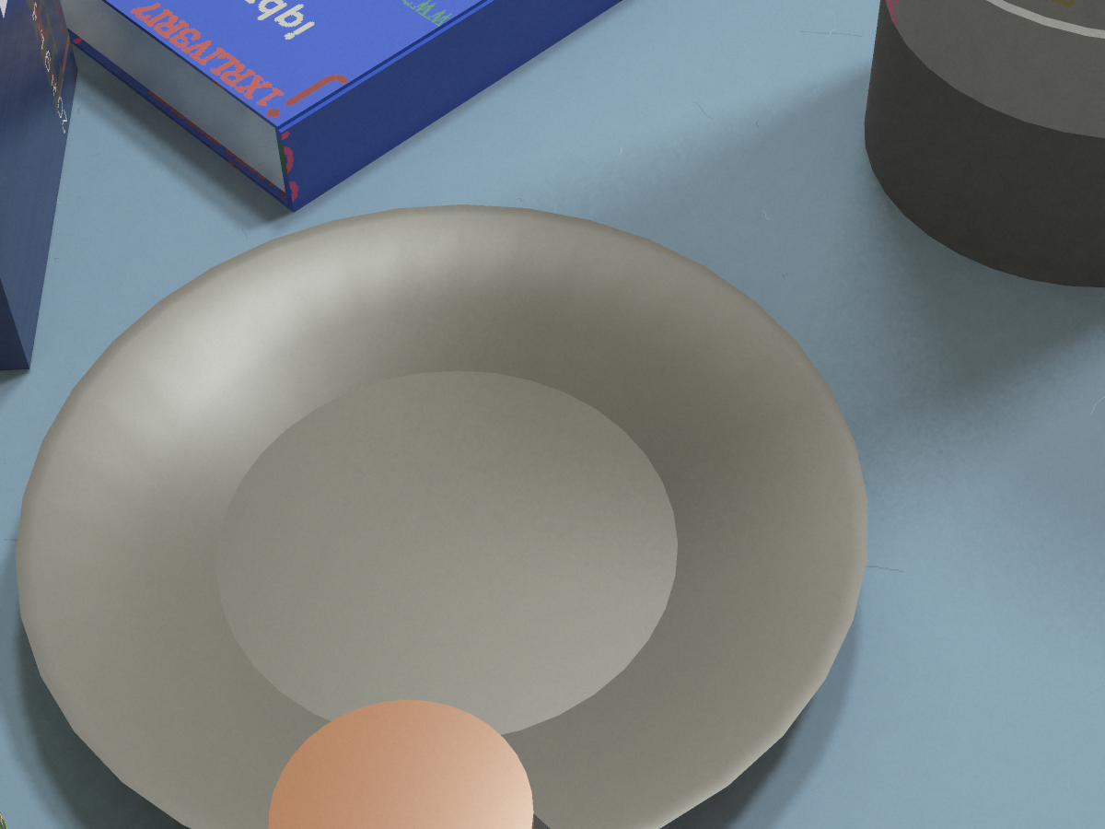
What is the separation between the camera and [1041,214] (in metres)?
0.40

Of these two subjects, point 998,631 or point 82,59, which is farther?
point 82,59

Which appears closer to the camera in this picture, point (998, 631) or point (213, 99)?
point (998, 631)

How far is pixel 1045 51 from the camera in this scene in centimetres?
36.9

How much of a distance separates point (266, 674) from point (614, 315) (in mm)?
98

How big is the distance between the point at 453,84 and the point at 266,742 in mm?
170

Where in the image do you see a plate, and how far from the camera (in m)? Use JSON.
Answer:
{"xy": [445, 516], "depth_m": 0.369}

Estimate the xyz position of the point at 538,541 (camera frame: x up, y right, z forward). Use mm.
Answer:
(-23, -3, 365)

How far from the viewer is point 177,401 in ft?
1.24

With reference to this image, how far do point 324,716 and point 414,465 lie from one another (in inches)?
2.20

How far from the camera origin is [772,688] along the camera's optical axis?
1.082 ft

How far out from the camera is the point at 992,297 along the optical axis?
40.8 cm

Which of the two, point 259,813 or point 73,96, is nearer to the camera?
point 259,813

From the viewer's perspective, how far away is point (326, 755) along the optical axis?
0.23 meters

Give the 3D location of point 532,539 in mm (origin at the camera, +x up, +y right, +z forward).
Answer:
(-23, -4, 365)

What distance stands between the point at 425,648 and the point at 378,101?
132mm

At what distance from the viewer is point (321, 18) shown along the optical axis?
0.43 m

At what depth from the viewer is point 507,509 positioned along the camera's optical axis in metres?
0.37
